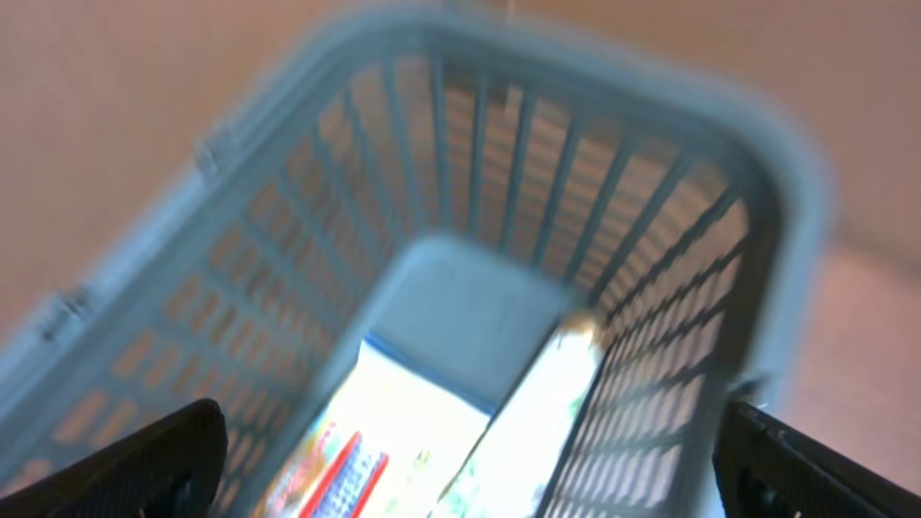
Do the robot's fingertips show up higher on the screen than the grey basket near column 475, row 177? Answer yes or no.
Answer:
No
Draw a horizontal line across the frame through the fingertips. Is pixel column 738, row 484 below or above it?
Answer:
Below
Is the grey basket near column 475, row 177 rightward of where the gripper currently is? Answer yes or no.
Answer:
Yes
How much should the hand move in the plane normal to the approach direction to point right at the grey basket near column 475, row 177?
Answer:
1.1 cm to the right / 4.0 cm down
